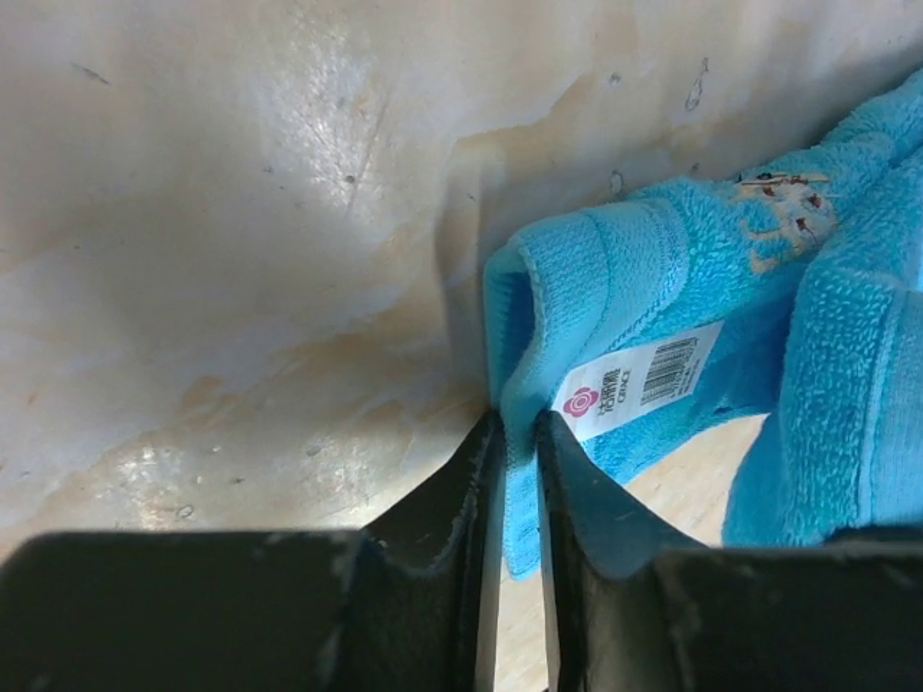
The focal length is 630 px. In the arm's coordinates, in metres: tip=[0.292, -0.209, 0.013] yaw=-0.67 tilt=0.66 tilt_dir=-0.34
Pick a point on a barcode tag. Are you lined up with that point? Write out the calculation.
Barcode tag: at (633, 385)
Where the gripper would land if lowered vertically: (519, 426)
Offset right in the image ≈ 0.027 m
Offset up in the image ≈ 0.006 m
Image right, in the arm's axes = (cos(yaw), sin(yaw)) = (cos(-0.67), sin(-0.67)) = (0.784, -0.621)
Image up, in the arm's axes = (-sin(yaw), cos(yaw)) = (0.621, 0.784)
Move = offset right × image right + offset up × image up = 0.027 × (0.784, -0.621) + 0.006 × (0.621, 0.784) = (0.025, -0.012) m
New position = tip + move = (0.292, -0.209) + (0.025, -0.012) = (0.317, -0.221) m
Length of the move = √(0.025² + (-0.012)²) = 0.028 m
Lined up (within 0.02 m)? 0.028 ≥ 0.02, so no
